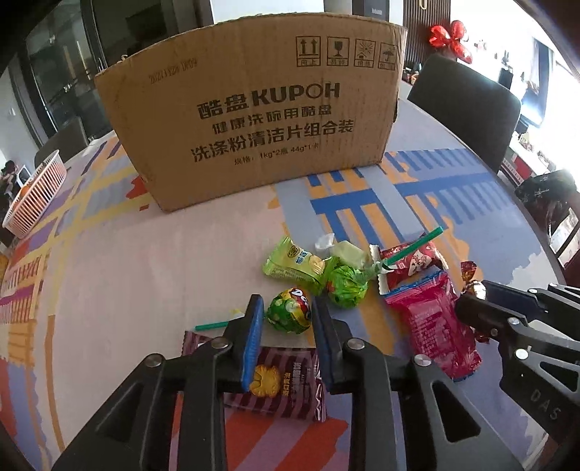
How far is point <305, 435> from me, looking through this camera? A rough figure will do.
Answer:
roughly 9 cm
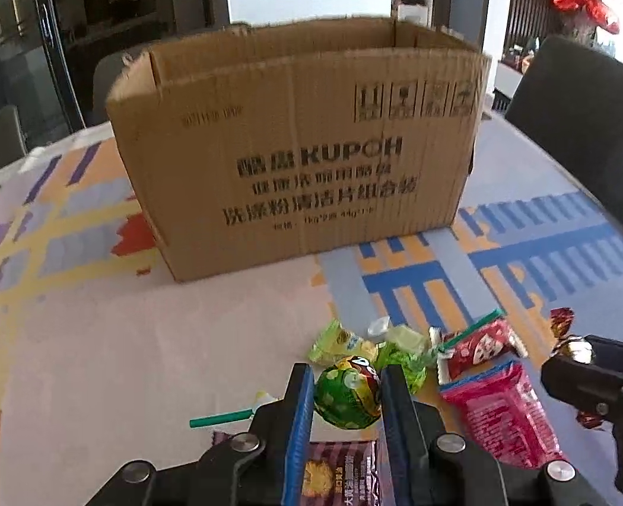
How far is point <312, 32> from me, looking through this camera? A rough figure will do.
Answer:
roughly 28 cm
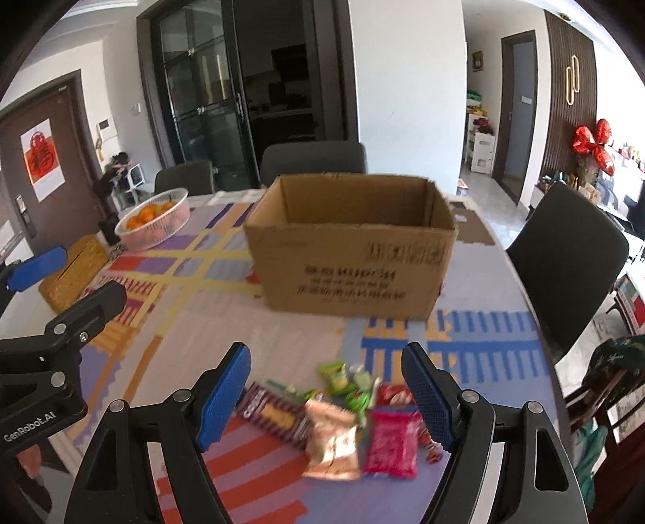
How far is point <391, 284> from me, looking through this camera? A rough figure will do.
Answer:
roughly 28 cm
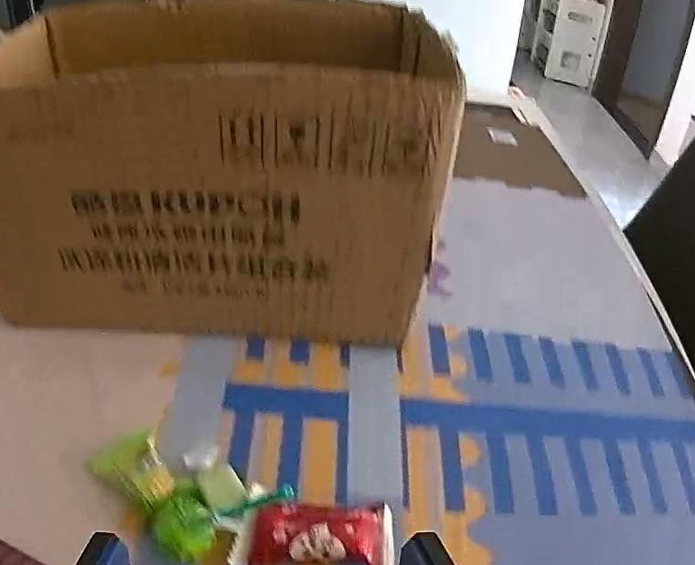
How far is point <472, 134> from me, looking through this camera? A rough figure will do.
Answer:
roughly 54 cm
